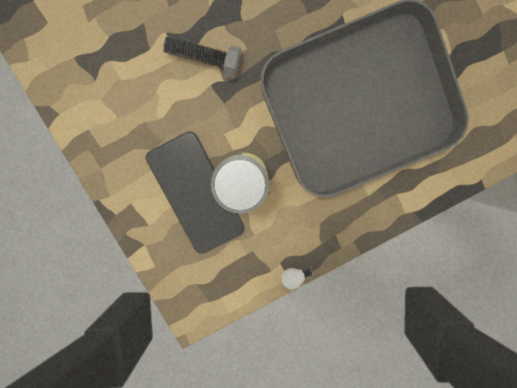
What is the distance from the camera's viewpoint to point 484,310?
135.7 cm

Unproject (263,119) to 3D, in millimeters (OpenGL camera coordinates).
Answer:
(6, 90, -489)

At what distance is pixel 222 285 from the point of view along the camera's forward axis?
1.688ft

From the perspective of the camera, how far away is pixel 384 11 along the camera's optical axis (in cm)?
44.7

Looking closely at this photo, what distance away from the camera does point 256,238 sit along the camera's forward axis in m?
0.507

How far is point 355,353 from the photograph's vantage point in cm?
137.7

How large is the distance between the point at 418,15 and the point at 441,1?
3.9cm

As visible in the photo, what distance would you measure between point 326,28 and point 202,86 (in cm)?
16.1

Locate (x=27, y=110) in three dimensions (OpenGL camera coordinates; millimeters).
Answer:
(-719, 262, -1283)

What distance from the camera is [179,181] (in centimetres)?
49.1

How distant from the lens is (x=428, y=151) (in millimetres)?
475

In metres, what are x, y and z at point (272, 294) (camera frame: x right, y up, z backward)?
(0.018, -0.129, -0.516)

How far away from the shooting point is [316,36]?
0.444 metres

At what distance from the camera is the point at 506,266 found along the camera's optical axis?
133.8cm
